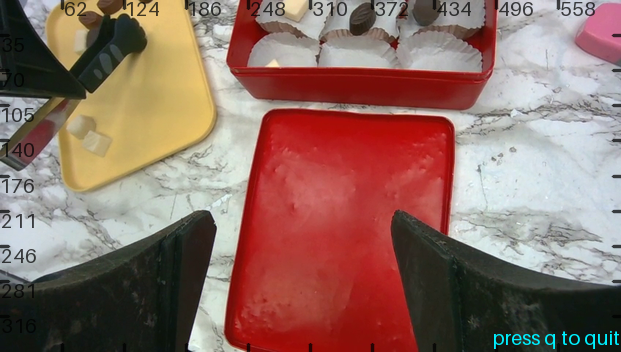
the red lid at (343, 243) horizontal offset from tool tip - right: 0.036 metres
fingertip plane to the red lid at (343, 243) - 0.071 metres
